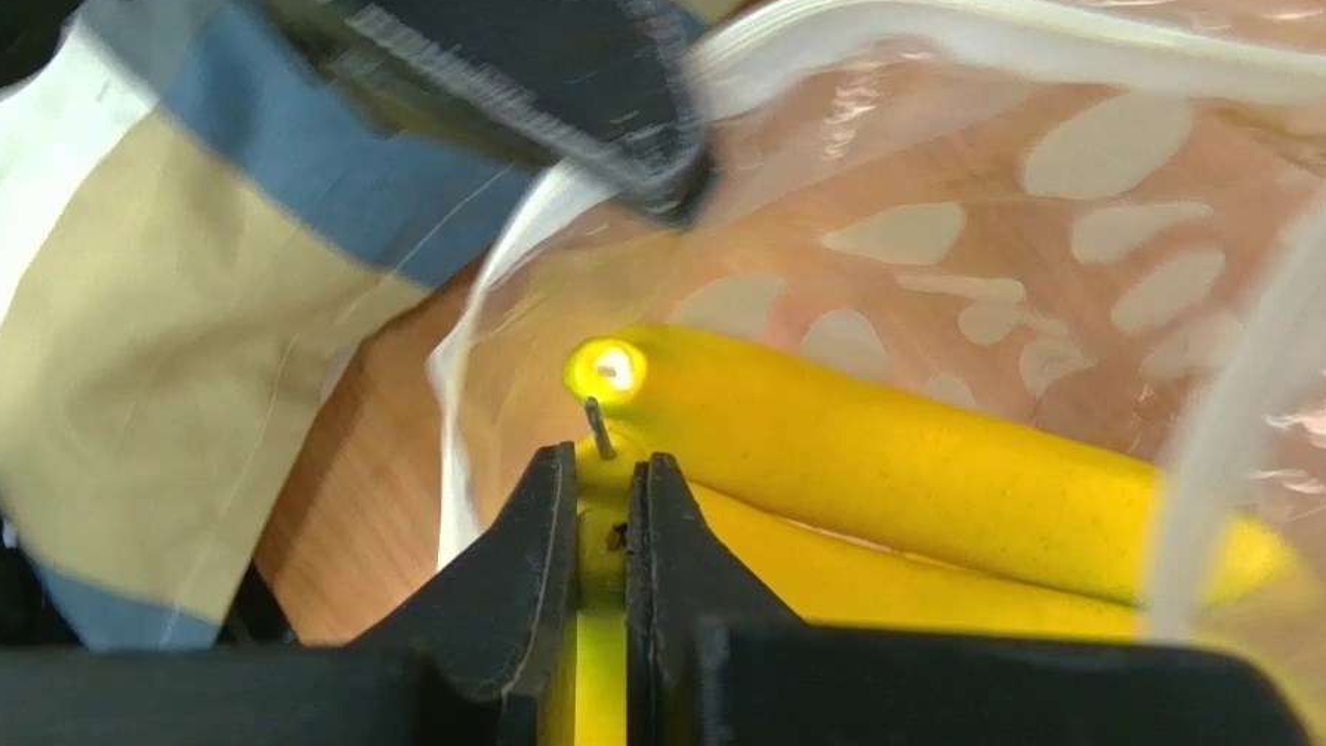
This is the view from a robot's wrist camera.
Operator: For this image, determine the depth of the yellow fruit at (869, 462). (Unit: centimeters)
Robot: 16.5 cm
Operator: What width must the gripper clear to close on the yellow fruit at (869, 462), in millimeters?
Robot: 27 mm
